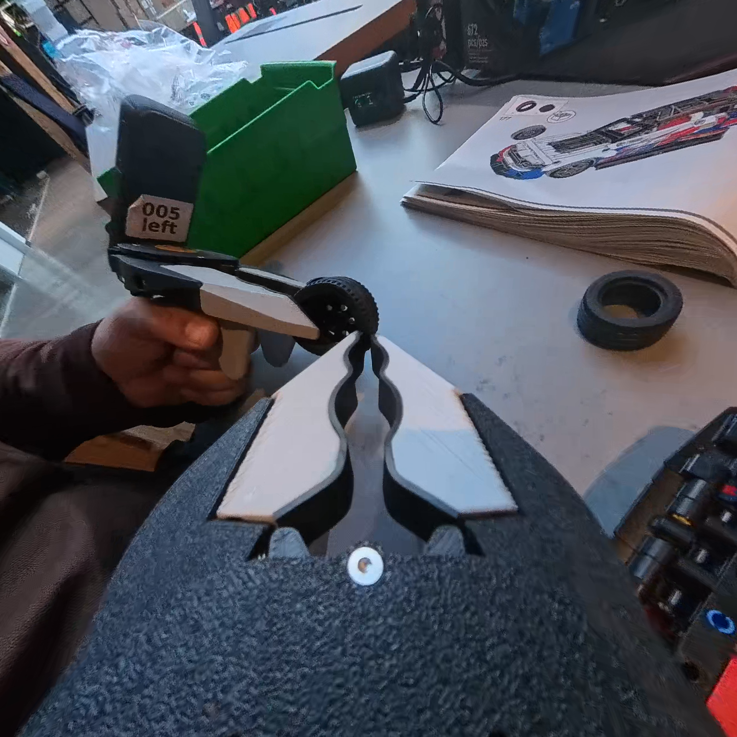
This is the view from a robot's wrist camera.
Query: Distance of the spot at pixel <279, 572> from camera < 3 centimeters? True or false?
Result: false
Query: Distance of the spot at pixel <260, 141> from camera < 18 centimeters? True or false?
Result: false
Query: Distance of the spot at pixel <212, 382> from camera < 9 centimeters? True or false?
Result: false
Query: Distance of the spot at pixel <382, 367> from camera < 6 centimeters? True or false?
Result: false
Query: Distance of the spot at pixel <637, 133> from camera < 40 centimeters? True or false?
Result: true
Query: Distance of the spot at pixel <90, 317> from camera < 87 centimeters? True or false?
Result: false
